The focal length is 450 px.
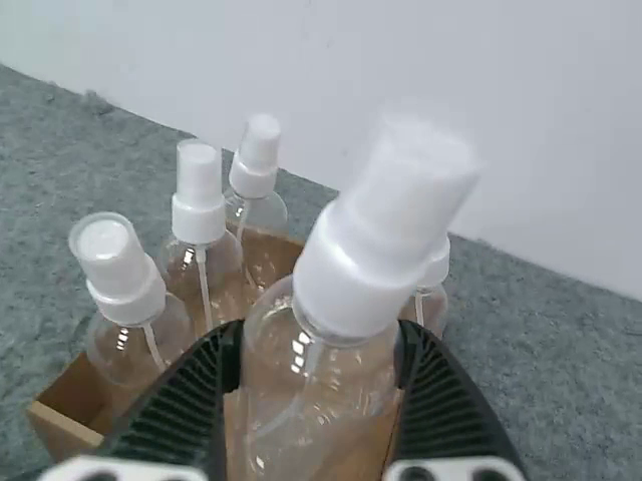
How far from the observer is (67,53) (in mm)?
464

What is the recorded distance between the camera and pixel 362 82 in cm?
37.4

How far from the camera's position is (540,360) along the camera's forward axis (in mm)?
313

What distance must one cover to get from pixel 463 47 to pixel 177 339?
28.7 cm

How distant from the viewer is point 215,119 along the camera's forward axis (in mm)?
446

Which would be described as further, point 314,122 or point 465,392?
point 314,122

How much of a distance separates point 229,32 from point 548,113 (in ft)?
0.878

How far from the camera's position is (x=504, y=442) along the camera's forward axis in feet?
0.273

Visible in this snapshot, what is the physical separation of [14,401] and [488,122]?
36.2cm

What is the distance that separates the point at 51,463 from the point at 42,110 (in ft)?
1.203

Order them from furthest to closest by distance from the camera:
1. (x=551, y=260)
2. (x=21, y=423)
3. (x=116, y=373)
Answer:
1. (x=551, y=260)
2. (x=21, y=423)
3. (x=116, y=373)

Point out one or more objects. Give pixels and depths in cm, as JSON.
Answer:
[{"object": "white wall", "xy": [482, 90], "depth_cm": 34.7}]

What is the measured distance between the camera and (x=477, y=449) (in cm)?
8.2

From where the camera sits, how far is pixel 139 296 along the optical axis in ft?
0.504

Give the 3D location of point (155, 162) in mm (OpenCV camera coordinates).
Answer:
(-163, -74, 423)

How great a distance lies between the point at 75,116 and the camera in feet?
1.500

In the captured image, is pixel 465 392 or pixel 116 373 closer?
pixel 465 392

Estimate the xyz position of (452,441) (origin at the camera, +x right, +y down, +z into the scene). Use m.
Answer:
(0.023, 0.037, 0.084)
